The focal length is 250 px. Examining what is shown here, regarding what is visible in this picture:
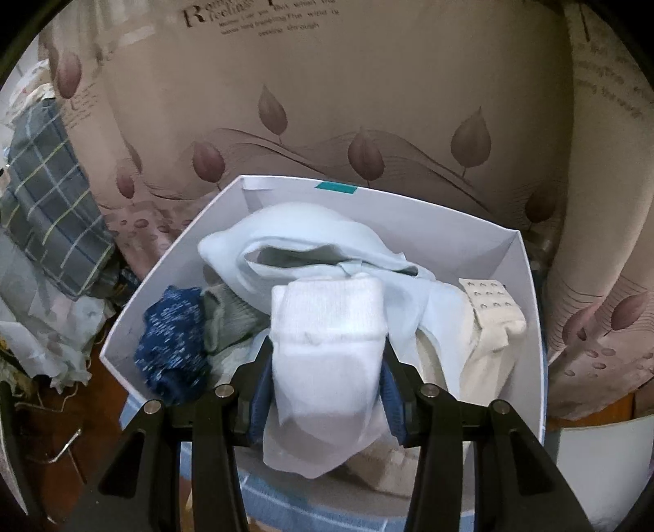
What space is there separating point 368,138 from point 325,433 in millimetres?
350

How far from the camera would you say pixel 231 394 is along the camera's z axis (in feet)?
0.246

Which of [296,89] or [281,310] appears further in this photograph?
[296,89]

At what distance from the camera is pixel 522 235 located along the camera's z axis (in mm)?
328

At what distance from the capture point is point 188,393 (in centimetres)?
13.1

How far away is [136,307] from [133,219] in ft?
1.669

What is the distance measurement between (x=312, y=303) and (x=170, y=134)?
0.441 m

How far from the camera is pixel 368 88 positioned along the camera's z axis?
245 mm

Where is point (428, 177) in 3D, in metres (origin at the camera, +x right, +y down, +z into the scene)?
(0.150, -0.146, 0.326)

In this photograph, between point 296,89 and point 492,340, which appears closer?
point 492,340

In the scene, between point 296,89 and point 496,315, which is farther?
point 296,89

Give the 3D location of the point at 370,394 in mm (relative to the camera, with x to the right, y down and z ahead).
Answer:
(18, 47, 93)

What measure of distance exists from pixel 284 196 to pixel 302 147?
17.6 centimetres

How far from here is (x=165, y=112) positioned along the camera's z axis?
0.299m

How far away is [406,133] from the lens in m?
0.282

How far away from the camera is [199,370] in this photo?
5.53 inches

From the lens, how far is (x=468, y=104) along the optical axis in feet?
0.667

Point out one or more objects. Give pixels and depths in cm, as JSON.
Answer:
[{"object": "box", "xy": [532, 329], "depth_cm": 13.1}]
